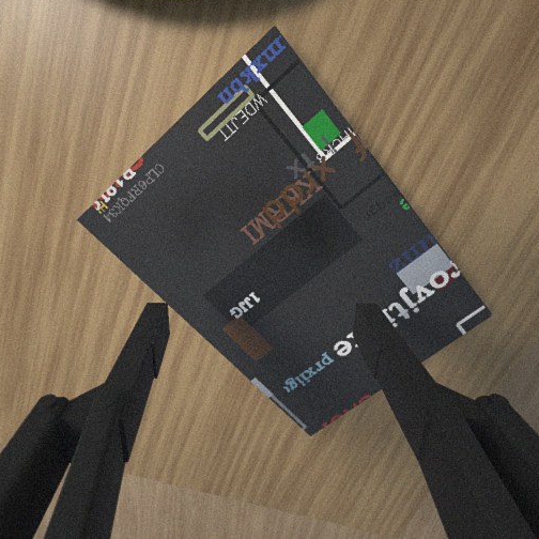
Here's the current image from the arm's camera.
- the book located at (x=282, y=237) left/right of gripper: right
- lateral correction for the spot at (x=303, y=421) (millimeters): right: 29
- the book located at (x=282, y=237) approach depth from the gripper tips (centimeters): 4.8
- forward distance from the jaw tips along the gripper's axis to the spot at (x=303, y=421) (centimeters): 4.5
